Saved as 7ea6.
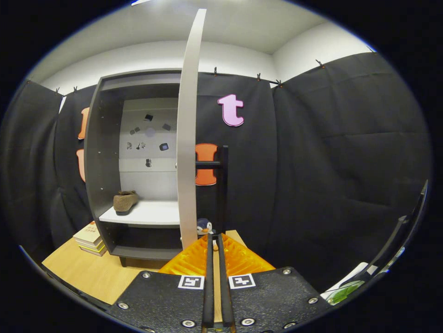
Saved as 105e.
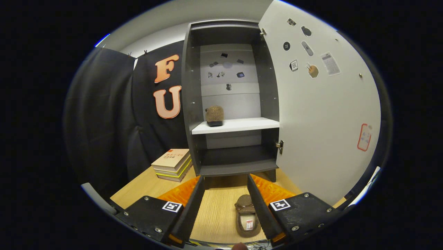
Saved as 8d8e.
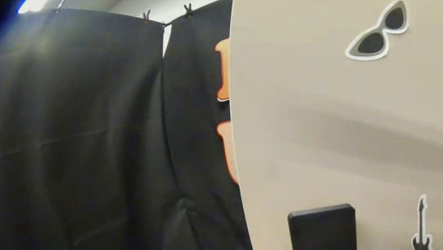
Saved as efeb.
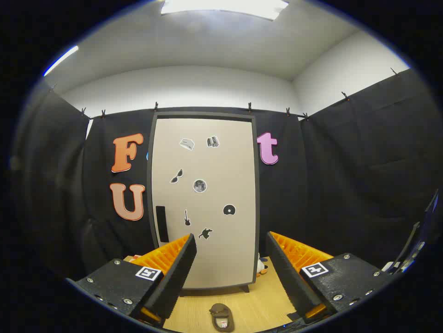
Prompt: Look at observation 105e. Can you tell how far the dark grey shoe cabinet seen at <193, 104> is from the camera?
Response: 44.6 cm.

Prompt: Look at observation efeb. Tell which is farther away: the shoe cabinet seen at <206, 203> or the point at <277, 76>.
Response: The point at <277, 76>.

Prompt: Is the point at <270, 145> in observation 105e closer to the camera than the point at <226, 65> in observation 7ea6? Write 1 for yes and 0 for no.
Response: 1

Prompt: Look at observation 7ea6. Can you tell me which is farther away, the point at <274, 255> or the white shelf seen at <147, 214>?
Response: The point at <274, 255>.

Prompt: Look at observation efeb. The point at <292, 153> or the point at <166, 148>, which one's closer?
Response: The point at <166, 148>.

